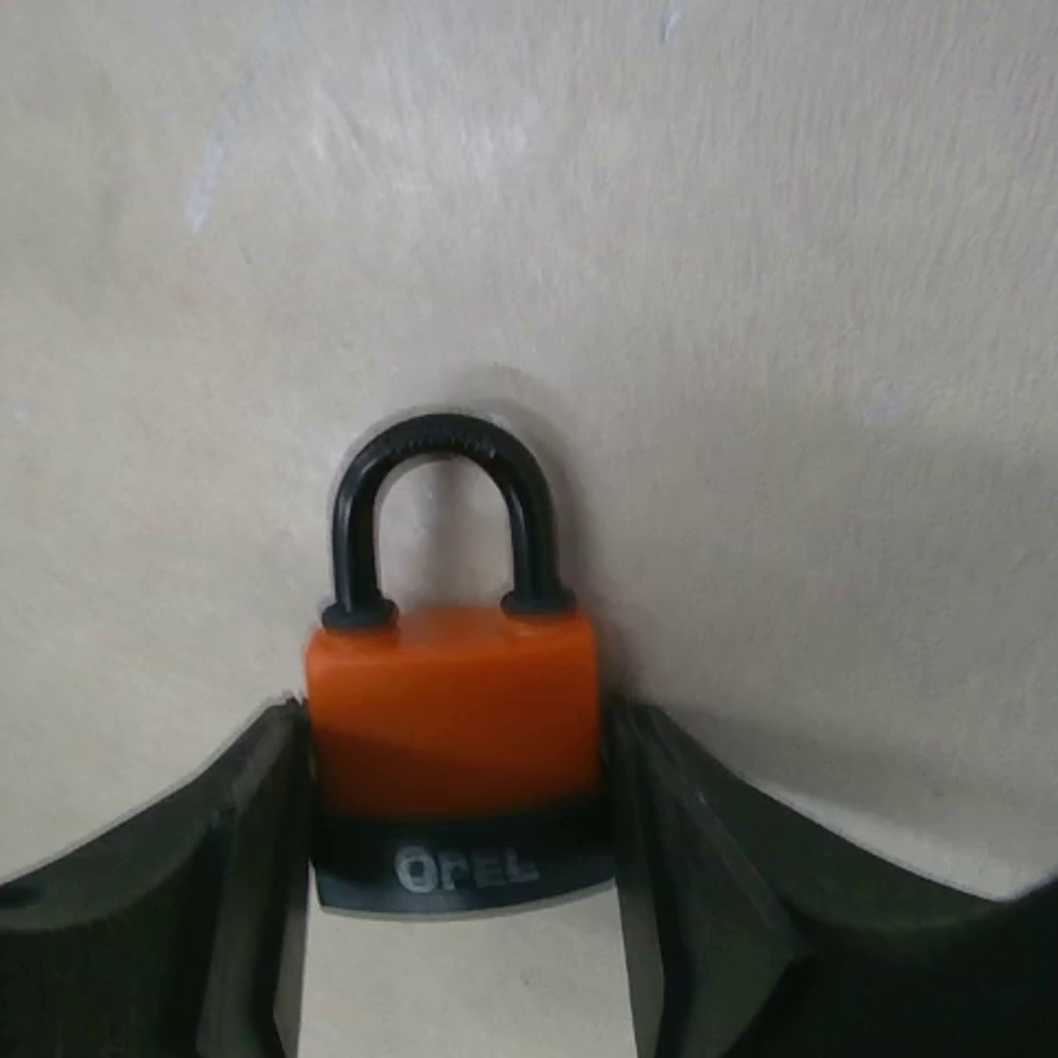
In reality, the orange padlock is 4.1 cm wide.
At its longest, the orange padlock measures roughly 7.1 cm.
